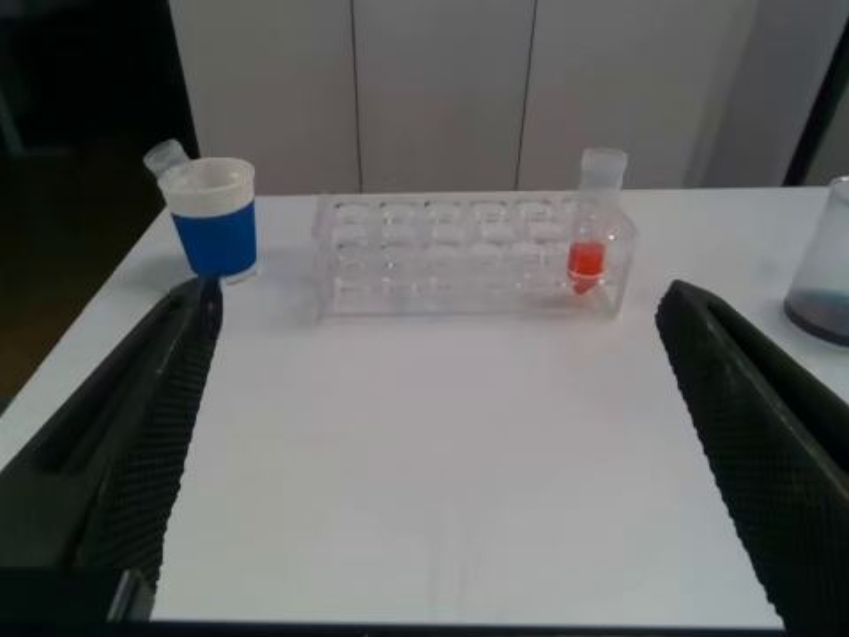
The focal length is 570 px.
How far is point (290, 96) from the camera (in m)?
1.252
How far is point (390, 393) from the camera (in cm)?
38.3
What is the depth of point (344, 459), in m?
0.339
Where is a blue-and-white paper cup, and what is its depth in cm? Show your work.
Location: (213, 248)
Endpoints: (173, 220), (252, 218)
Size in the image = √((252 - 173)² + (220 - 218)²) = 79 px
Real size ≈ 6.4 cm
Depth = focal length × real size / size in the image = 570 × 6.4 / 79 = 46.2 cm
